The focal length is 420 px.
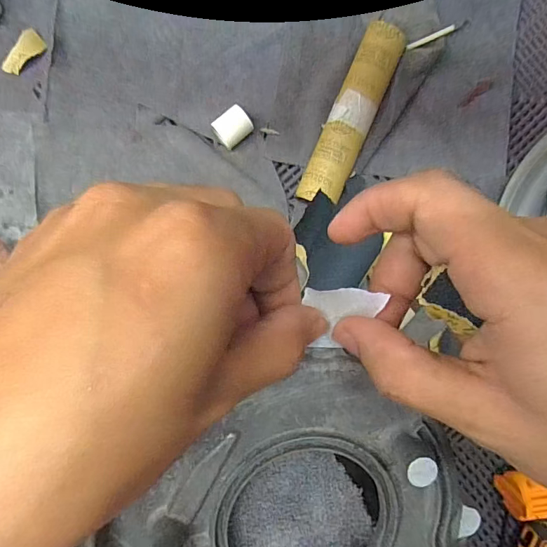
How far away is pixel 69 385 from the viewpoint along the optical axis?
8.5 centimetres

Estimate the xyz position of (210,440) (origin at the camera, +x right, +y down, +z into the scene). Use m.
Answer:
(-0.025, 0.065, 0.166)

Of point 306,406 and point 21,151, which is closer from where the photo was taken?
point 306,406

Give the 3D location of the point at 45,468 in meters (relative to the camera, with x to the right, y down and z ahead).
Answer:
(-0.044, 0.037, 0.081)

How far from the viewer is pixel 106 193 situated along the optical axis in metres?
0.114

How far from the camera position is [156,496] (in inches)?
6.52

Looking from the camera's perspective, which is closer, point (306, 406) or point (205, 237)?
point (205, 237)

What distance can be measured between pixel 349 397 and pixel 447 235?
0.081m

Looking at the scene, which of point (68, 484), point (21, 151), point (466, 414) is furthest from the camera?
point (21, 151)

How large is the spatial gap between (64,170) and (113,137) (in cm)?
9.0

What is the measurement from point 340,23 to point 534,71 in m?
0.340

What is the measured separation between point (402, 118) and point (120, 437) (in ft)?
2.322

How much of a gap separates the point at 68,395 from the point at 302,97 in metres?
0.661

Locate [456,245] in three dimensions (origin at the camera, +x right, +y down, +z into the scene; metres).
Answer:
(0.052, -0.008, 0.121)

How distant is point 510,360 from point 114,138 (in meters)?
0.658

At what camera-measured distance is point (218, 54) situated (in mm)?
666

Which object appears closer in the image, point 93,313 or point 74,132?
point 93,313

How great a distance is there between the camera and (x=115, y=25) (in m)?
0.645

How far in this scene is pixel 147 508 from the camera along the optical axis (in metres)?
0.165

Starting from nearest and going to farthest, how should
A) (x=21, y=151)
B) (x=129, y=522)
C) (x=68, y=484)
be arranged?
(x=68, y=484)
(x=129, y=522)
(x=21, y=151)

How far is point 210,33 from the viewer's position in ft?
2.180

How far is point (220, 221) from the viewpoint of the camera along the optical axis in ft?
0.354

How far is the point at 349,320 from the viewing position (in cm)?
16.1
